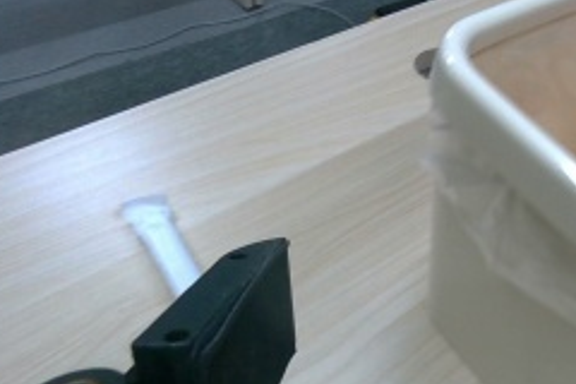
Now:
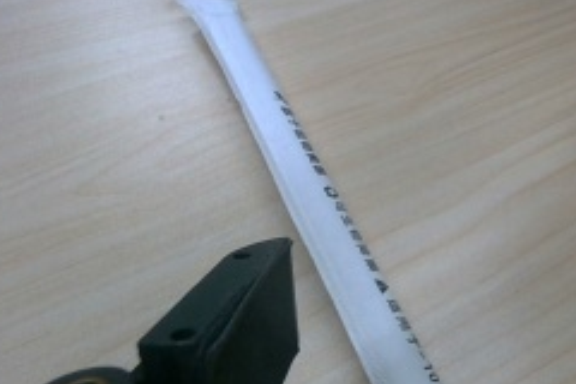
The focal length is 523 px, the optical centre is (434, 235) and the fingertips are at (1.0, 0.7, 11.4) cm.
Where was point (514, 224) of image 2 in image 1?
[374, 360]
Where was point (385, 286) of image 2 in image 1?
out of view
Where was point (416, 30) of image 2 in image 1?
[302, 213]
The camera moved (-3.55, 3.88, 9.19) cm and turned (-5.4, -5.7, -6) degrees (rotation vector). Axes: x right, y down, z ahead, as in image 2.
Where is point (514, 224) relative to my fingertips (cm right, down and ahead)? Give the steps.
In image 1: (374, 360)
Lens distortion: small
With the camera's turn undone = (374, 360) rotated by (5.4, 5.7, 6) degrees = (417, 304)
Disparity in x = 417 − 514 = -97 px
Pixels from centre = 417 − 434 = -17 px
Depth = (focal length × move right − pixels from centre × move ahead) ÷ disparity = (523 × (-3.55) − (-17) × 9.19) ÷ (-97) = (-1856.65 − (-156.23)) ÷ (-97) = -1700.42 ÷ (-97) = 17.5 cm
Right of the camera = (x − centre x) × depth ÷ focal length = (514 − 434) × 17.5 ÷ 523 = 2.7 cm
Down from the camera = (y − centre y) × depth ÷ focal length = (224 − 235) × 17.5 ÷ 523 = -0.4 cm
From the fingertips = (right, down, depth) − fingertips = (2.7, -0.4, 17.5) − (1.0, 0.7, 11.4) = (1.7, -1.1, 6.1) cm
Between the fingers? no
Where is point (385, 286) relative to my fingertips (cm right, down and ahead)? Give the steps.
In image 1: out of view, so can't triangulate
Estimated depth ≈ 14.8 cm
Right of the camera = (x − centre x) × depth ÷ focal length = (385 − 434) × 14.8 ÷ 523 = -1.4 cm
Down from the camera = (y − centre y) × depth ÷ focal length = (286 − 235) × 14.8 ÷ 523 = 1.4 cm
From the fingertips = (right, down, depth) − fingertips = (-1.4, 1.4, 14.8) − (1.0, 0.7, 11.4) = (-2.4, 0.7, 3.4) cm
Between the fingers? no
